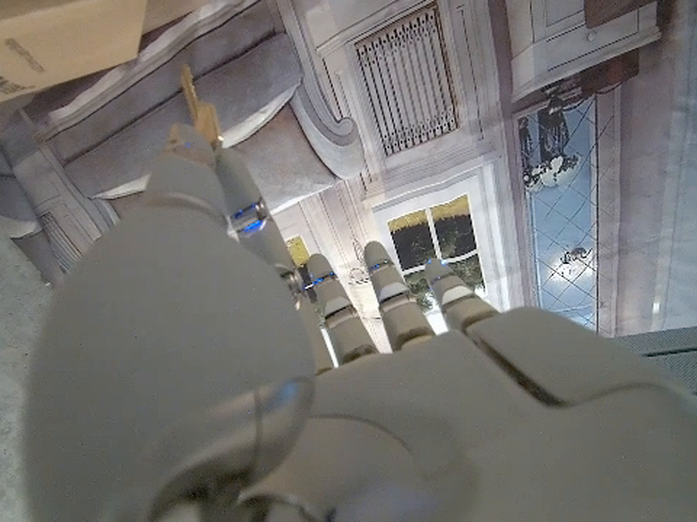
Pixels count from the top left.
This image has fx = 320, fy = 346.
Operator: Which object lies further away from the lens, point column 520, row 228 or point column 569, row 32? Return JSON.
Robot: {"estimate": "point column 520, row 228"}
Operator: How far does the camera sit from point column 458, row 134? Report lengths in metres. A rough figure will do. Return JSON.
Robot: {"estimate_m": 0.64}
Operator: Depth estimate for point column 494, row 267, please. Report lengths in metres. A rough figure will do. Return JSON.
Robot: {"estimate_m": 0.77}
Operator: What's the z-distance of point column 2, row 463 from the camera? Report lengths in metres. A rough figure will do. Return JSON.
Robot: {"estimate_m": 0.67}
Operator: Report the depth value at point column 266, row 119. Report lengths in metres. A rough figure will do. Return JSON.
Robot: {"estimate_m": 0.61}
